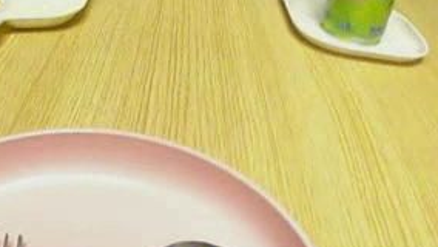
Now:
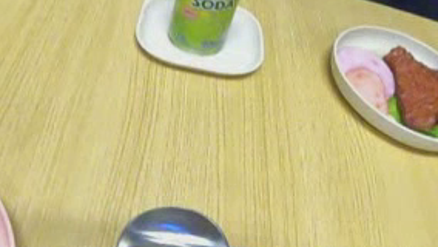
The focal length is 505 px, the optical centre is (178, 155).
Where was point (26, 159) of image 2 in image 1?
[241, 153]
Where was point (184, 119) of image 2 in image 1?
[387, 103]
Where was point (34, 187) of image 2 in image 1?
[267, 179]
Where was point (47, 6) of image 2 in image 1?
[176, 8]
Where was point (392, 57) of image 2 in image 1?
out of view
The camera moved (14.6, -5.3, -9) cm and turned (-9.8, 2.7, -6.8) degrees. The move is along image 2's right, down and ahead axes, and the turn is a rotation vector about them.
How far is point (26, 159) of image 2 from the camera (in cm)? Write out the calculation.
Same point in image 1: (241, 153)
Lens distortion: small
With the camera's turn undone = (241, 153) rotated by (9.8, -2.7, 6.8) degrees = (223, 72)
Parallax in x = 223 - 26 = 197 px
Pixels from centre = 223 - 178 = 45 px
Depth = (focal length * move right - pixels from centre * move ahead) / parallax = (505 * 14.6 - 45 * (-9)) / 197 = (7373 - (-405)) / 197 = 7778 / 197 = 39.5 cm
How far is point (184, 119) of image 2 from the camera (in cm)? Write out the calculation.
Same point in image 1: (387, 103)
Lens distortion: too large to triangulate
Depth ≈ 45.0 cm
